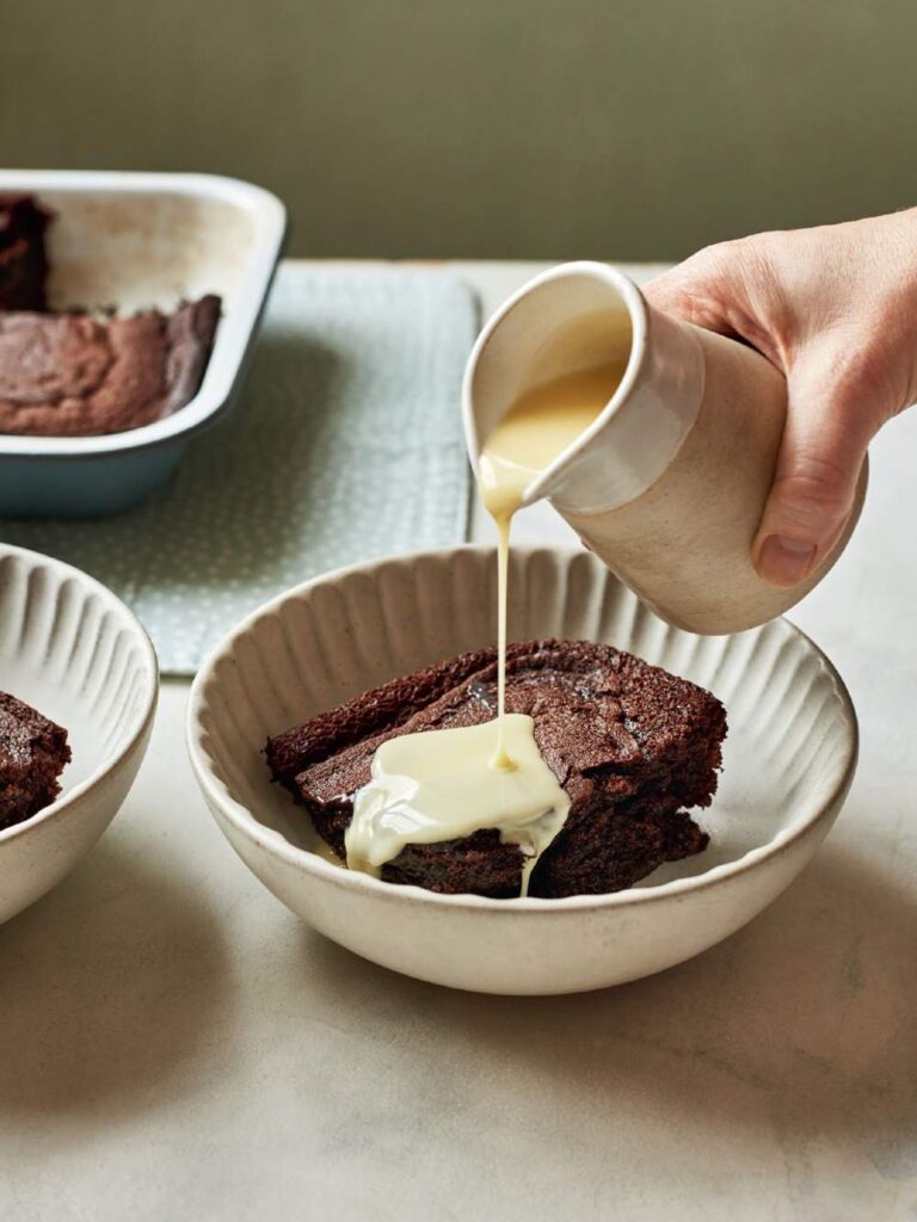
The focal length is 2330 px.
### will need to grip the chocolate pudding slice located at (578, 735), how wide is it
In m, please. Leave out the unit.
0.066

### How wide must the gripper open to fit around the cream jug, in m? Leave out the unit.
0.060

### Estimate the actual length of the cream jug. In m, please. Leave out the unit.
0.098

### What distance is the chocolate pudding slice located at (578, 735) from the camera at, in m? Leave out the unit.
0.604

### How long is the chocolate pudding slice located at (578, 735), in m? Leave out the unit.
0.119

